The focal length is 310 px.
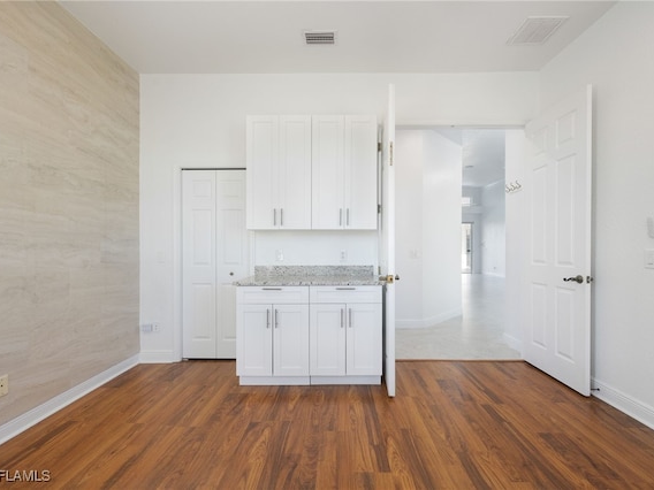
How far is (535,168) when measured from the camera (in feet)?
9.92

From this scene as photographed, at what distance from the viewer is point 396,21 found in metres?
2.49

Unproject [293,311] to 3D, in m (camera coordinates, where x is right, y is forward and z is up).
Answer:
(-0.29, 2.74, -0.59)

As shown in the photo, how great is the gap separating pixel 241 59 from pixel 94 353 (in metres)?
3.04

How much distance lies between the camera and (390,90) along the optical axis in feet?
8.00

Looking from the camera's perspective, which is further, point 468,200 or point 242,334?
point 468,200

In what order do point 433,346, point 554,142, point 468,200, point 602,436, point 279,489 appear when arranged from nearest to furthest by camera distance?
1. point 279,489
2. point 602,436
3. point 554,142
4. point 433,346
5. point 468,200

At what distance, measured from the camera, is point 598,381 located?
2442 mm

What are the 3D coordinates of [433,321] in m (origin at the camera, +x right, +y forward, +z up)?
(1.69, 4.77, -1.20)

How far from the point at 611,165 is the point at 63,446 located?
4.33 meters

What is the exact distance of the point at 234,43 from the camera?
283 centimetres

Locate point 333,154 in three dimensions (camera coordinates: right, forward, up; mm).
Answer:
(70, 2986, 876)

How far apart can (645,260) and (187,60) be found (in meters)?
4.25

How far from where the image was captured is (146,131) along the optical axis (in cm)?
341

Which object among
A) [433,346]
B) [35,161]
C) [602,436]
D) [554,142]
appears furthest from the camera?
[433,346]

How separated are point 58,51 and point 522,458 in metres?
4.25

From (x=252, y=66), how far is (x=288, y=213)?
1574 mm

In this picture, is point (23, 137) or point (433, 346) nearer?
point (23, 137)

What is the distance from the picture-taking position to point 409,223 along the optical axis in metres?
4.63

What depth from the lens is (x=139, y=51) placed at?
3.02 m

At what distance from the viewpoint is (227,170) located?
3.39 meters

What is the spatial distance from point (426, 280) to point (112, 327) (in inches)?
156

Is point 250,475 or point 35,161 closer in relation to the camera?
point 250,475
